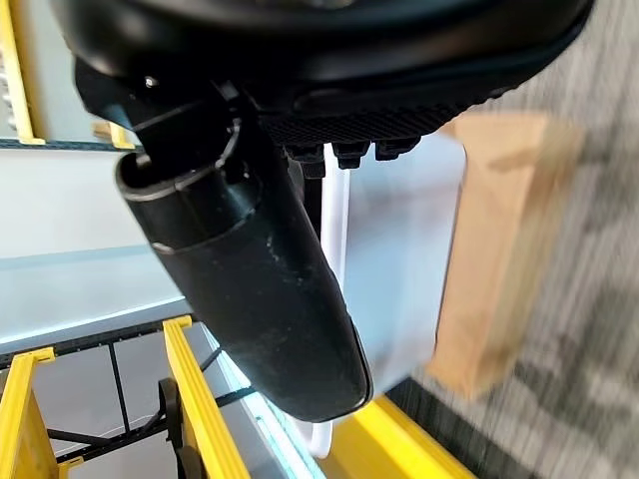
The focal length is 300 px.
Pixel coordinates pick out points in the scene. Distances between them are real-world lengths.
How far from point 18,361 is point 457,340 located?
45.85 inches

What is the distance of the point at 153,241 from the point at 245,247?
0.061ft

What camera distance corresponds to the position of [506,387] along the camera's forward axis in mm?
718

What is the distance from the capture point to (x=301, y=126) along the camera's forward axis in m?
0.066

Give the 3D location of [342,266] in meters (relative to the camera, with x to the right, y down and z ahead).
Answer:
(0.035, 0.027, 0.416)

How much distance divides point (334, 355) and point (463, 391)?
2.149 feet

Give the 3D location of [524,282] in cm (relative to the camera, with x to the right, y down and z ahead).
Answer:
(39.1, 6.8, 57.4)

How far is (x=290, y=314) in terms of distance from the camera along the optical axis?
7.5 cm

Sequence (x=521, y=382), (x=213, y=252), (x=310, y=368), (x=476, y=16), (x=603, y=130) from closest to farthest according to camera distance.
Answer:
1. (x=476, y=16)
2. (x=213, y=252)
3. (x=310, y=368)
4. (x=603, y=130)
5. (x=521, y=382)

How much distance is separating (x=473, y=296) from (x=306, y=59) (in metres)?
0.616

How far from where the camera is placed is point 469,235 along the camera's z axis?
0.561m

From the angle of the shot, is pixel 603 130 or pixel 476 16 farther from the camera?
pixel 603 130

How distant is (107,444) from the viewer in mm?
1088

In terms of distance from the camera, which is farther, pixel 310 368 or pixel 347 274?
pixel 347 274

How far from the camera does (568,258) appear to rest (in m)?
0.588

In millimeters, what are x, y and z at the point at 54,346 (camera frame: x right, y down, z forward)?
(-800, 305, 923)

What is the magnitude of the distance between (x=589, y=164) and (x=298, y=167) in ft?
2.095

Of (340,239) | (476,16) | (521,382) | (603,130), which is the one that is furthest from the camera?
(521,382)

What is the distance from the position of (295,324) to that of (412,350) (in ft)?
1.936

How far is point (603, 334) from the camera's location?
1.832 ft

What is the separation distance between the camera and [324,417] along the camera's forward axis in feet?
0.334

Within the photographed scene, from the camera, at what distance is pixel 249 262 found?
0.066 meters

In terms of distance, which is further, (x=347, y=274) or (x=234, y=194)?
(x=347, y=274)
